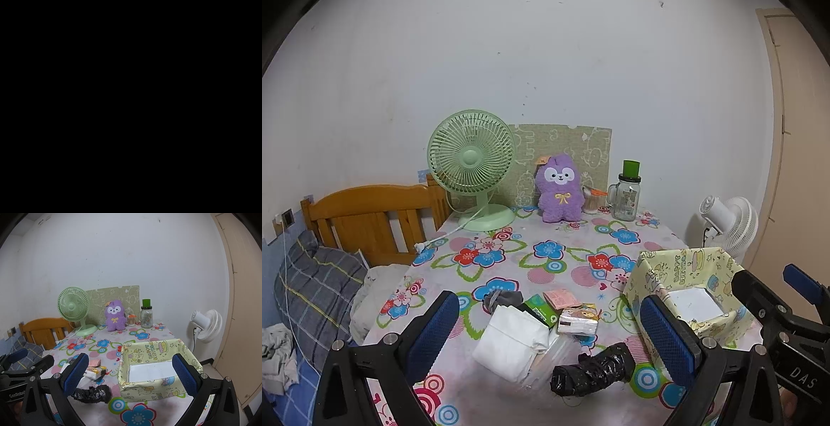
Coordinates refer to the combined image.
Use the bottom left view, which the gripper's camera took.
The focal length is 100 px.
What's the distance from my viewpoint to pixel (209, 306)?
76.9 centimetres
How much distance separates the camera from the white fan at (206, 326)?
62.4 centimetres
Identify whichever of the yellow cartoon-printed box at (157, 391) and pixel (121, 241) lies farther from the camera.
Pixel (121, 241)
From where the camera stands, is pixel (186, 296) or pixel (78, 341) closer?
Pixel (78, 341)
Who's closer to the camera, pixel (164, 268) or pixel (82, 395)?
Pixel (82, 395)
